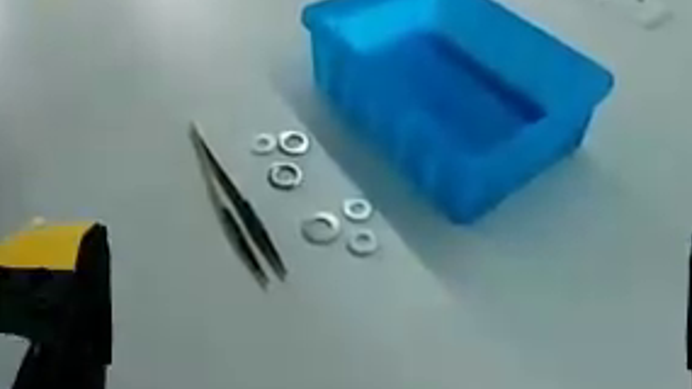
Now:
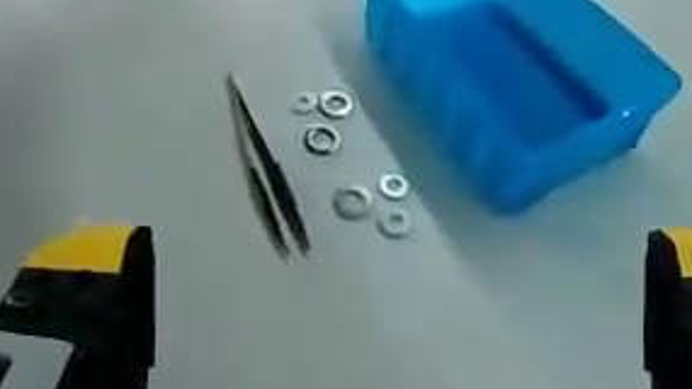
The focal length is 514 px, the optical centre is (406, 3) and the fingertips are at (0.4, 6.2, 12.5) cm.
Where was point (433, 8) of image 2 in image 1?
[375, 44]
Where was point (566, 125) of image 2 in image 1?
[510, 133]
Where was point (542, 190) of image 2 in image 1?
[495, 198]
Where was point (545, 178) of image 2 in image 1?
[496, 186]
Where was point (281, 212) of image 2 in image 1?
[256, 244]
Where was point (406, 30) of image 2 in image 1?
[353, 68]
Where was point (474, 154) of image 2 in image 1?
[427, 173]
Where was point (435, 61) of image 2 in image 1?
[383, 93]
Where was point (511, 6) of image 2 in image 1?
[448, 33]
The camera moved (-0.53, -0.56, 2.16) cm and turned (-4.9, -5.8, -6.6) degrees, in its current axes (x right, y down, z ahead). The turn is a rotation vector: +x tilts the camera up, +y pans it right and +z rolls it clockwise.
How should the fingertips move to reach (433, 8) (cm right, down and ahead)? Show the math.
In image 1: (375, 44)
Lens distortion: small
Without the rotation = (375, 44) rotated by (4.9, 5.8, 6.6) degrees = (425, -1)
Shift in y = -1 - 8 = -9 px, too small to triangulate
Estimated depth ≈ 35.1 cm
Right of the camera = (x - centre x) × depth / focal length = (433 - 406) × 35.1 / 514 = 1.8 cm
Down from the camera = (y - centre y) × depth / focal length = (8 - 3) × 35.1 / 514 = 0.3 cm
Offset = (right, down, depth) - fingertips = (1.8, 0.3, 35.1) - (0.4, 6.2, 12.5) = (1.4, -5.9, 22.6) cm
Between the fingers? no
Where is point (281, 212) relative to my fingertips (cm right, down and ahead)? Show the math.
In image 1: (256, 244)
Lens distortion: too large to triangulate
Estimated depth ≈ 22.2 cm
Right of the camera ≈ -5.9 cm
Down from the camera ≈ 9.8 cm
Offset = (right, down, depth) - fingertips = (-5.9, 9.8, 22.2) - (0.4, 6.2, 12.5) = (-6.3, 3.6, 9.7) cm
Between the fingers? no
